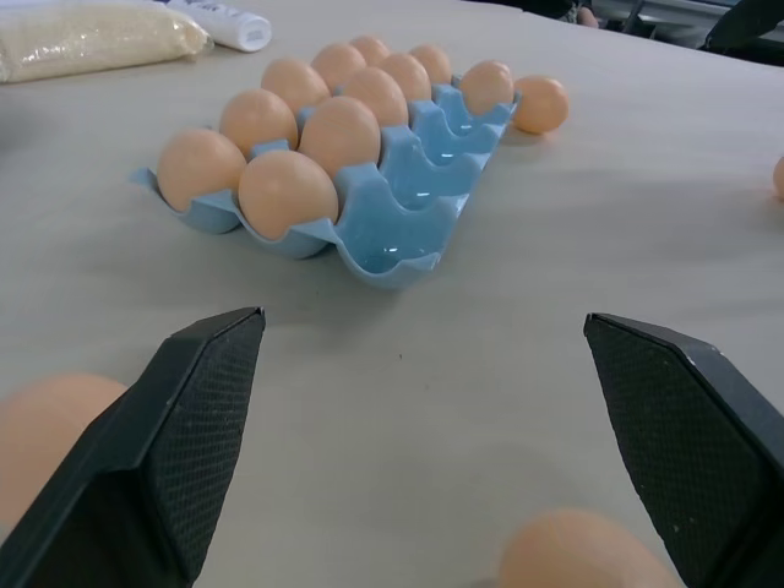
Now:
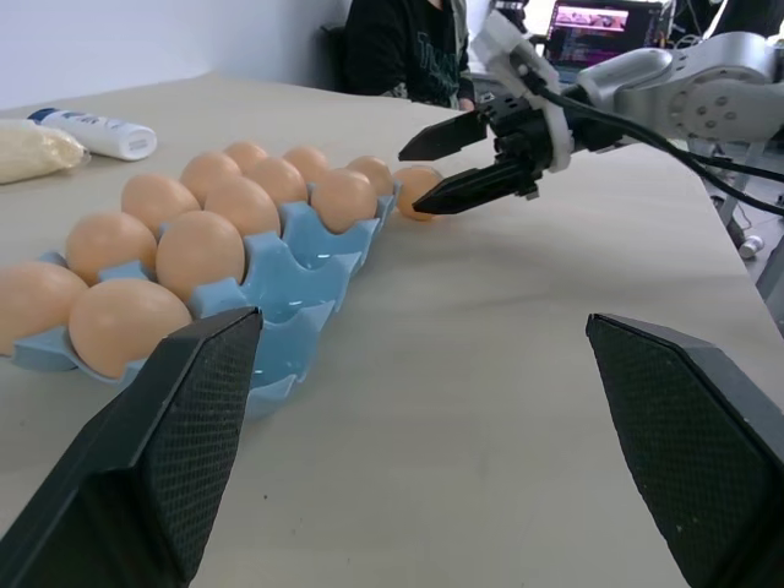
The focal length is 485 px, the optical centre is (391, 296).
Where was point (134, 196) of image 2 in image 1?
[274, 79]
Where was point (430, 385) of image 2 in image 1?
[547, 285]
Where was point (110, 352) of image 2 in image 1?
[274, 214]
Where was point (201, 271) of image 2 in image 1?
[344, 154]
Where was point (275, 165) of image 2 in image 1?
[403, 61]
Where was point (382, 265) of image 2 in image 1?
[499, 172]
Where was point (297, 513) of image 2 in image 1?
[429, 373]
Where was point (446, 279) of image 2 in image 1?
[562, 193]
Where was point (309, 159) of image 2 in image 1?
[432, 60]
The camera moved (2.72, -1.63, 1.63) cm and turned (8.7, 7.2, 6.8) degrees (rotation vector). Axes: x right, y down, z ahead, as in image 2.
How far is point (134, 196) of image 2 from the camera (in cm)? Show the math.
Same point in image 1: (274, 79)
Lens distortion: small
Without the rotation = (274, 79) rotated by (-8.7, -7.2, -6.8) degrees = (195, 174)
Shift in x = 195 - 134 = 61 px
Pixels from centre = 195 - 391 = -196 px
Depth = (focal length * move right - pixels from centre * move ahead) / shift = (485 * 2.72 - (-196) * 1.63) / 61 = (1319.2 - (-319.48)) / 61 = 1638.68 / 61 = 26.9 cm
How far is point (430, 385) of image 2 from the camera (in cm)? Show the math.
Same point in image 1: (547, 285)
Lens distortion: small
Without the rotation = (547, 285) rotated by (-8.7, -7.2, -6.8) degrees = (485, 344)
Shift in x = 485 - 430 = 55 px
Pixels from centre = 485 - 391 = 94 px
Depth = (focal length * move right - pixels from centre * move ahead) / shift = (485 * 2.72 - 94 * 1.63) / 55 = (1319.2 - 153.22) / 55 = 1165.98 / 55 = 21.2 cm
